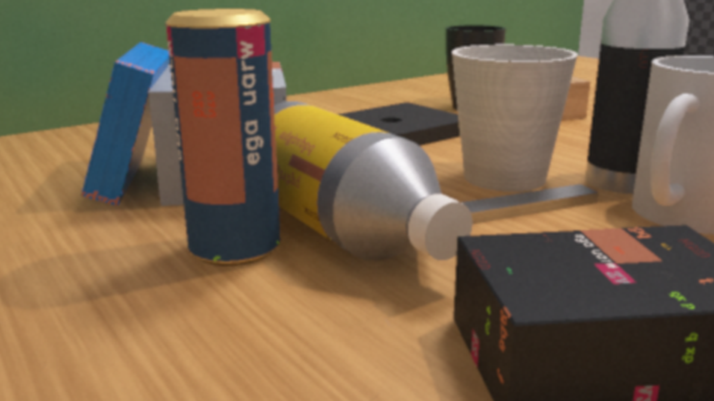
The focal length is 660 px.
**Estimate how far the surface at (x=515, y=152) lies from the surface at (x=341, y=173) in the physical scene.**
17.1 cm

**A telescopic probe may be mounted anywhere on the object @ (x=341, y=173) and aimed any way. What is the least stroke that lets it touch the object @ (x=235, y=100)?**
0.5 cm

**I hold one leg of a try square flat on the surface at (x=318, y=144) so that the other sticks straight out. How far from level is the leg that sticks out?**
51 degrees

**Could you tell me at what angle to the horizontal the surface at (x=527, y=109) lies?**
82 degrees

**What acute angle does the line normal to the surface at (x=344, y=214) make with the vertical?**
89 degrees

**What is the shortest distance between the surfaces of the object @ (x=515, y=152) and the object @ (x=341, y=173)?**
8.6 cm

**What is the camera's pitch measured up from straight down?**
70 degrees

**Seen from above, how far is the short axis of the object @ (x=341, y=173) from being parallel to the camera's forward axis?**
57 degrees

